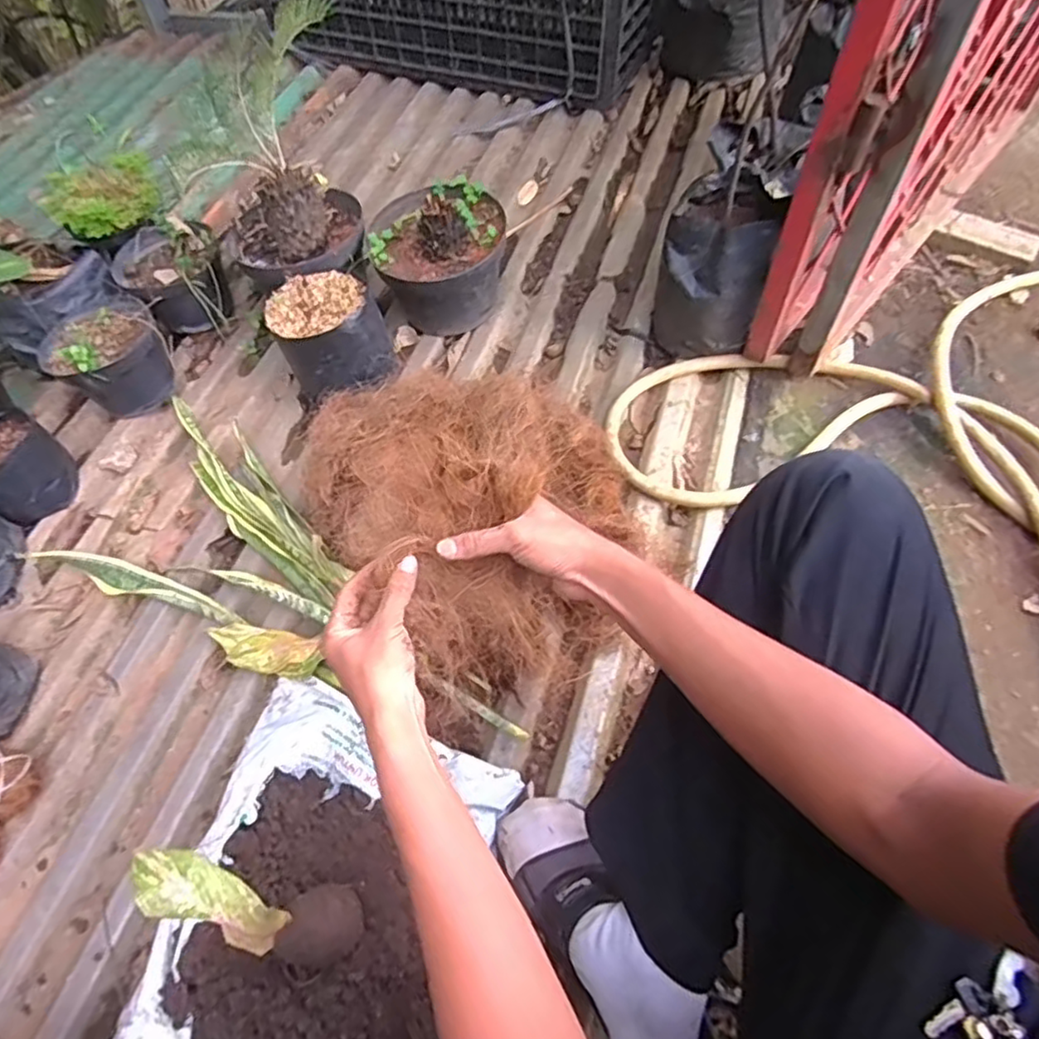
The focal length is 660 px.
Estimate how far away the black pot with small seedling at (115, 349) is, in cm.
103.9
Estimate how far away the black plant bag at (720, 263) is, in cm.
95.5
